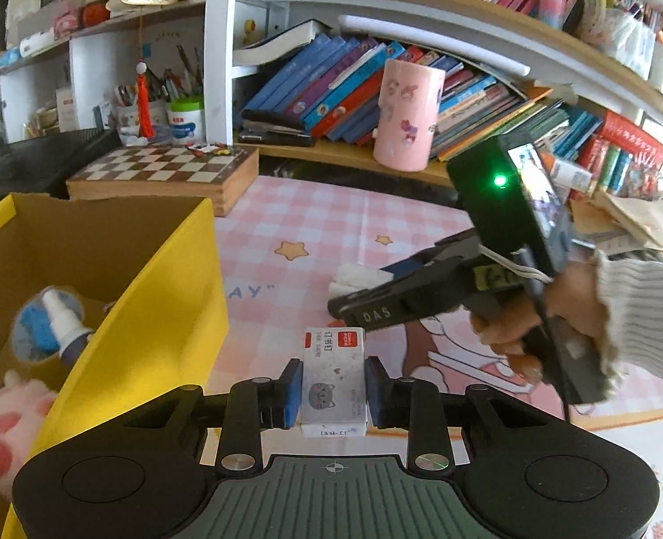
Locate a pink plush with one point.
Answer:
[8, 427]

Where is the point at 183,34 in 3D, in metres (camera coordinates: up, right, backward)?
(0.580, -0.363, -0.598)

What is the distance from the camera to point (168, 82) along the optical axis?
1.945 feet

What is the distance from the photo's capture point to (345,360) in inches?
5.40

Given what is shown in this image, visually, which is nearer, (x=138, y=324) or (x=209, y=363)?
(x=138, y=324)

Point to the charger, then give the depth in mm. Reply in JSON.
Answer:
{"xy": [348, 277], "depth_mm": 284}

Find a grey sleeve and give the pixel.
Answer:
(636, 308)

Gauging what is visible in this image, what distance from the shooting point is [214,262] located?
0.681 ft

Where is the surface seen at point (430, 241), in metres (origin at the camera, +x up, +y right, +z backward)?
(0.036, 0.122, -0.394)

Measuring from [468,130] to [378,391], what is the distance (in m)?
0.517

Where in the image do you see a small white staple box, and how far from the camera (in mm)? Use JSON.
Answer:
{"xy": [333, 374], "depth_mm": 132}

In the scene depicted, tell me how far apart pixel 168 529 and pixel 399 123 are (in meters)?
0.477

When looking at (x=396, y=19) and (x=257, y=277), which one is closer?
(x=257, y=277)

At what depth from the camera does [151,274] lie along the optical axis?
13.4 cm

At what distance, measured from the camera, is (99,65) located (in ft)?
1.709

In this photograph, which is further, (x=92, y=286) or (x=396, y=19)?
(x=396, y=19)

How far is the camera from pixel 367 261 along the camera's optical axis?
1.145ft

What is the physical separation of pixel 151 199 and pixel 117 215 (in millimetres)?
36

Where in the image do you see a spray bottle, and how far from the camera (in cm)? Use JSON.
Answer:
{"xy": [63, 325], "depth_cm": 15.9}

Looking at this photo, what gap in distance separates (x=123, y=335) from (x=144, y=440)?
0.072 m

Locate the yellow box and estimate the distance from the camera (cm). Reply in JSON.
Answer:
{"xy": [158, 316], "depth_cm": 14.4}

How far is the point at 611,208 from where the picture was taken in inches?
14.67

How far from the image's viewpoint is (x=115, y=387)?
0.355 ft
